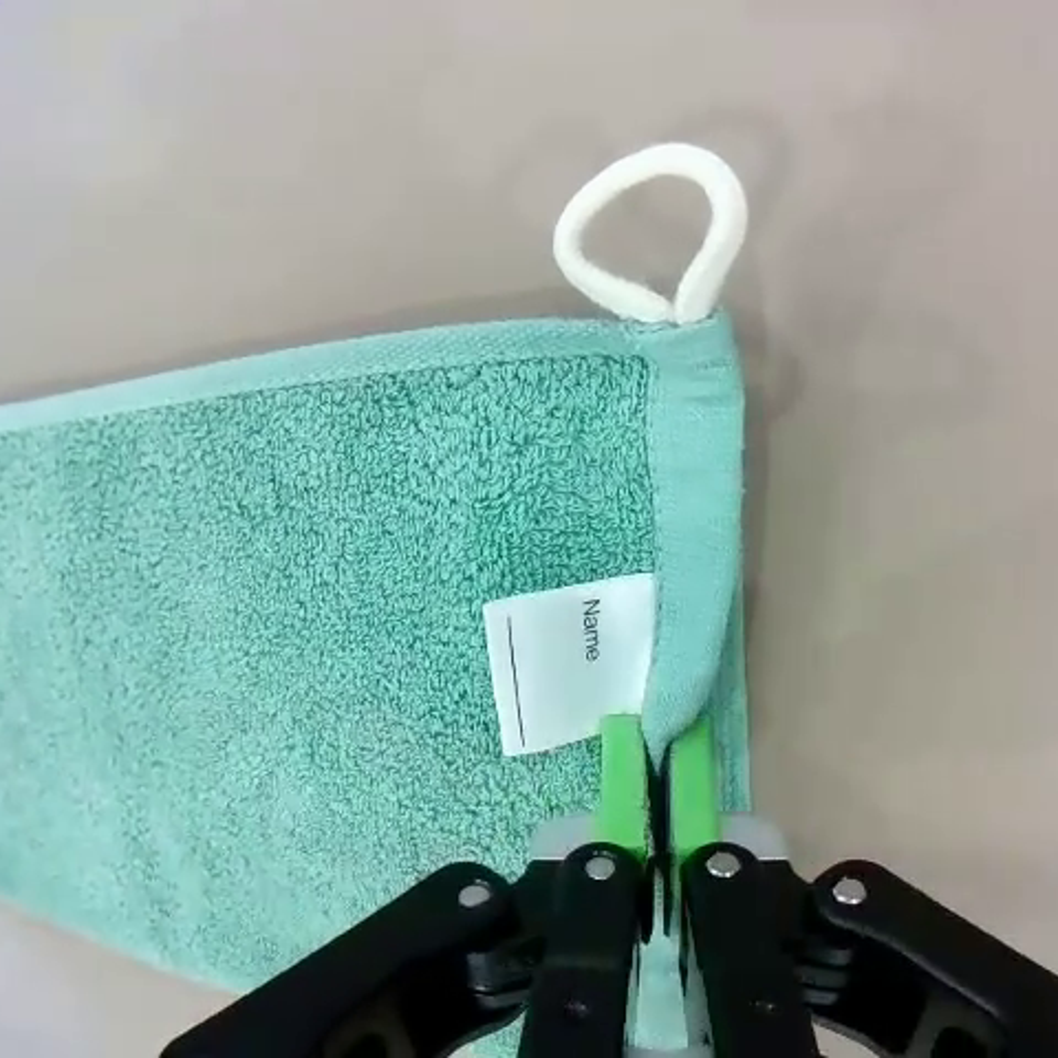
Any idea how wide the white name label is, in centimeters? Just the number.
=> 2.9
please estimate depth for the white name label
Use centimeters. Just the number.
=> 14.0
